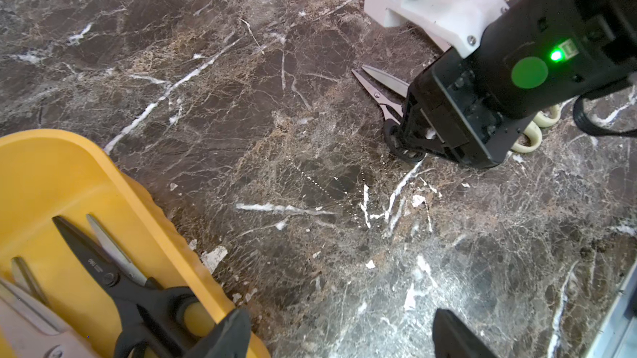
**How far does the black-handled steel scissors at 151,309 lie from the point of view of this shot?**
Estimated at 6.6 inches.

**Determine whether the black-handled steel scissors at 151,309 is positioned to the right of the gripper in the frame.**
no

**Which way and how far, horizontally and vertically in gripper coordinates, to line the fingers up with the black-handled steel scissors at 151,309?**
Go 5.2 inches to the left and 2.4 inches down.

